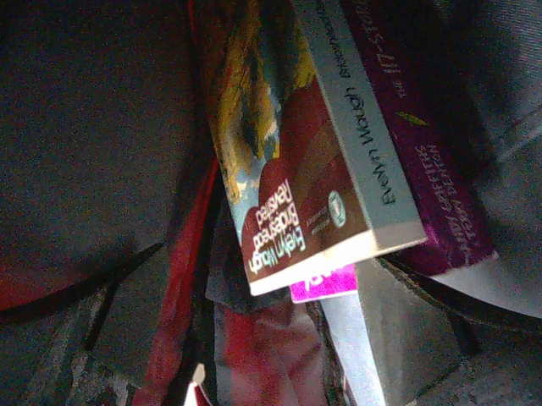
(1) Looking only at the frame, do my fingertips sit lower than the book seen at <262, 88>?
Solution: yes
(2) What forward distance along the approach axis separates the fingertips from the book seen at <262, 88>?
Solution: ~5.2 centimetres
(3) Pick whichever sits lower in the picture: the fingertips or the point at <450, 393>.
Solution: the point at <450, 393>
